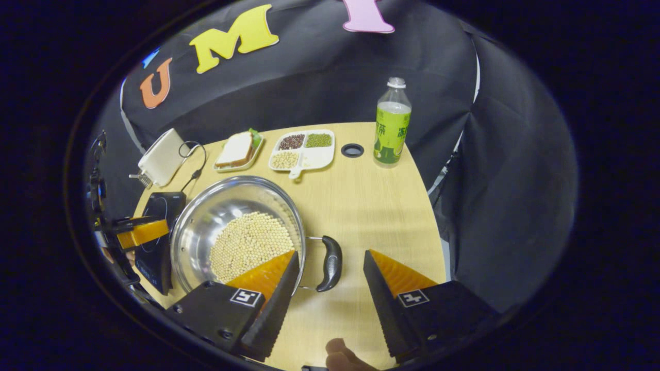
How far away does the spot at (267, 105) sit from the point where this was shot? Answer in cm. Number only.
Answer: 52.5
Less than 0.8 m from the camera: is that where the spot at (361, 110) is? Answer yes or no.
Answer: yes
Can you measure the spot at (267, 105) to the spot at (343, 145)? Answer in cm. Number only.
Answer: 38.0
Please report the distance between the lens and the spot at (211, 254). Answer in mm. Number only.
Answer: 238
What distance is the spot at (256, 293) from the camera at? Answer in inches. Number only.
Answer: 2.6
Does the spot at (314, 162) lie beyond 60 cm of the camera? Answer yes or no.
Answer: no
